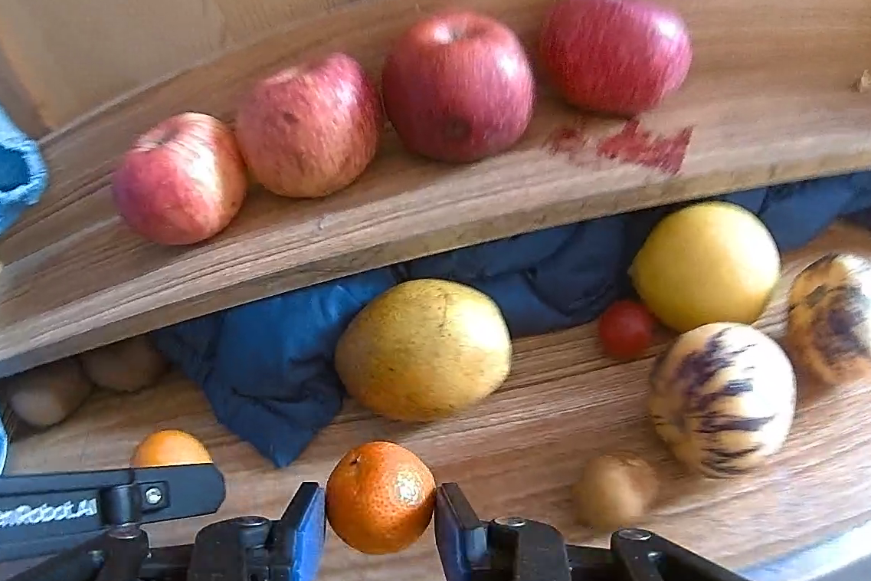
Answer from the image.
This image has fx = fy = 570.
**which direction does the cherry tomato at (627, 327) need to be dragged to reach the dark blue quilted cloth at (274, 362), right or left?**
left

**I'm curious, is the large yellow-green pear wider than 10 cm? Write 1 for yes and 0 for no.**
0

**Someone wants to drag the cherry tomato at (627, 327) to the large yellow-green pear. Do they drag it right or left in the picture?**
left

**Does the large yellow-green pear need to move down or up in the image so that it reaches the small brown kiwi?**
down

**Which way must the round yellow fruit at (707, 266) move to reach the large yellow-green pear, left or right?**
left

